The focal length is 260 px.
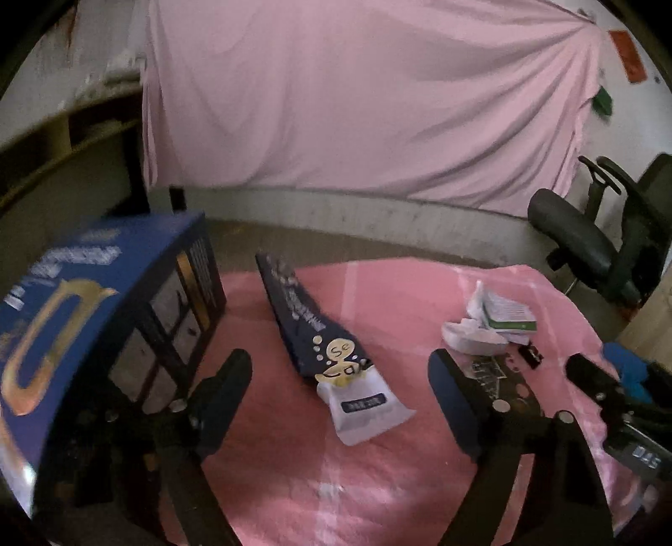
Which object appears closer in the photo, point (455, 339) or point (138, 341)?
point (138, 341)

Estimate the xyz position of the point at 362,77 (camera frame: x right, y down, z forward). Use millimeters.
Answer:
(86, -682, 651)

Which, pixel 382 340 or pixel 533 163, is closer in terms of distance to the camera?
pixel 382 340

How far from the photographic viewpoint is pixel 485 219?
0.976 metres

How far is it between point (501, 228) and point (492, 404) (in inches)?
47.19

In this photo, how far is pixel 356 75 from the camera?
25.54 inches

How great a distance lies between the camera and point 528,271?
24.1 cm

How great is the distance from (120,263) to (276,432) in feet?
0.331

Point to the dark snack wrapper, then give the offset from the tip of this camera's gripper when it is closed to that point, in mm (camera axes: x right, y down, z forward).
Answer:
(313, 332), offset (-12, -8, 7)

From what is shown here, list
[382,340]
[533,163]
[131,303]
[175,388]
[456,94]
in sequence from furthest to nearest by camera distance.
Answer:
[533,163] > [456,94] > [382,340] > [175,388] > [131,303]

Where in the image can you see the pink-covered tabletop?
(378, 483)

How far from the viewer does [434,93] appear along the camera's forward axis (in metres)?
0.653

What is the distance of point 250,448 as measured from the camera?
0.308 ft

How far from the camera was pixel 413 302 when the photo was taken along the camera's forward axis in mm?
185

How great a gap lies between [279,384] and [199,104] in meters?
1.034

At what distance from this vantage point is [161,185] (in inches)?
32.34

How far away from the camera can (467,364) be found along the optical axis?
146 mm

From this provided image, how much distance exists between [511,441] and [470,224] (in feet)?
3.752

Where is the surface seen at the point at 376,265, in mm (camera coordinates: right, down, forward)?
(33, -15, 216)
